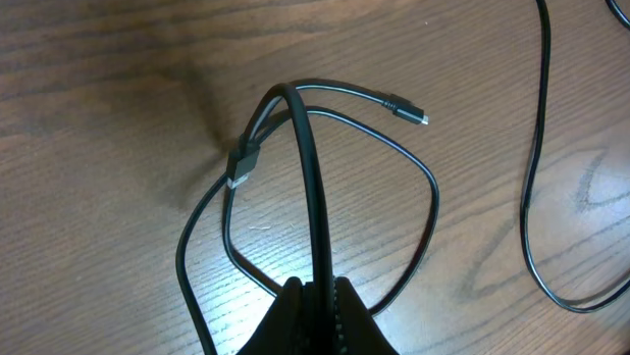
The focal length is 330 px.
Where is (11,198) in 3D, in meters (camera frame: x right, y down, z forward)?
(-0.169, 0.012, 0.185)

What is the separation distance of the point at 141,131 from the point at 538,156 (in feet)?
0.996

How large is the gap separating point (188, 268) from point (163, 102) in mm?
104

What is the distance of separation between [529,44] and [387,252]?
20.9 cm

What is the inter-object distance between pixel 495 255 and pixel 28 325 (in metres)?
0.323

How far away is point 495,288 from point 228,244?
21.9cm

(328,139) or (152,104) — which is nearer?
(152,104)

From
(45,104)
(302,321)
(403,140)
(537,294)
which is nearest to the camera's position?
(302,321)

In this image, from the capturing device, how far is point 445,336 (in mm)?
259

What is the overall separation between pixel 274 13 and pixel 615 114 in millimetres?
316

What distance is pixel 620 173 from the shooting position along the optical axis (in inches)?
11.88

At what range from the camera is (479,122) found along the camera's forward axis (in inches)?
10.26

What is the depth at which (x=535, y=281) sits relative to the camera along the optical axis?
0.280 meters

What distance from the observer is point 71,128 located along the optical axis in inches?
7.52

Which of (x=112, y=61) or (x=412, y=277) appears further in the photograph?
(x=412, y=277)

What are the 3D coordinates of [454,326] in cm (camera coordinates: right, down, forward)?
(11.1, 11.9, 26.1)

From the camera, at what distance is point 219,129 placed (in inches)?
8.33

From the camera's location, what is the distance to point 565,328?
29.1 cm

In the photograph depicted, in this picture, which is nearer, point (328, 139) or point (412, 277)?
point (328, 139)

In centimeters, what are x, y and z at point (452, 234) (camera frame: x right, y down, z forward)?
(10.8, 4.4, 25.8)

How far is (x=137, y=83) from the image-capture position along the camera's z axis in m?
0.199

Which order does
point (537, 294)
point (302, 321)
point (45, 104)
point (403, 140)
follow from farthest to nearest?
point (537, 294) → point (403, 140) → point (45, 104) → point (302, 321)

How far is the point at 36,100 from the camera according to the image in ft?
0.611
